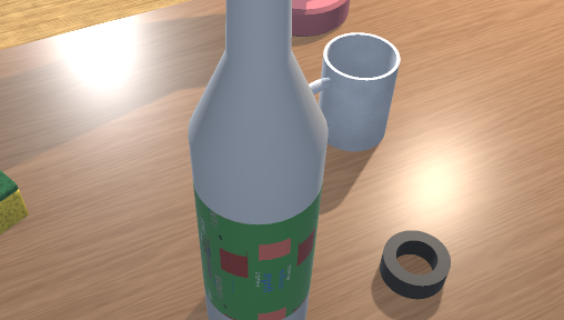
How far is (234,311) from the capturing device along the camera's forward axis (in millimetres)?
426

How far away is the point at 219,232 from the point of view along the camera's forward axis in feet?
1.212

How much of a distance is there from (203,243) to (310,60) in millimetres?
344

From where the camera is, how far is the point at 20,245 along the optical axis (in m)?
0.519

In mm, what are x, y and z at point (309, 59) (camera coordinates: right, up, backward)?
(29, 106, -695)

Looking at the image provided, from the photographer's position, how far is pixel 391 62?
1.907 ft

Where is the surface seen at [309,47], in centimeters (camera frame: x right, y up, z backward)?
(2.9, 12.2, -71.0)

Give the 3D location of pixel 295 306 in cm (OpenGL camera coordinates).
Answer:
(0.9, -9.9, -43.7)

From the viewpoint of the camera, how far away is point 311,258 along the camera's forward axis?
417 mm

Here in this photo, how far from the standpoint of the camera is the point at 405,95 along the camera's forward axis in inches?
26.00

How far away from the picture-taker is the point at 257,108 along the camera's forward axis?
312mm

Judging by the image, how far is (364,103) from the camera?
561mm

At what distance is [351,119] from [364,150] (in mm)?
43

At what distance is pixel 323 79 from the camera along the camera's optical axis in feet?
1.827
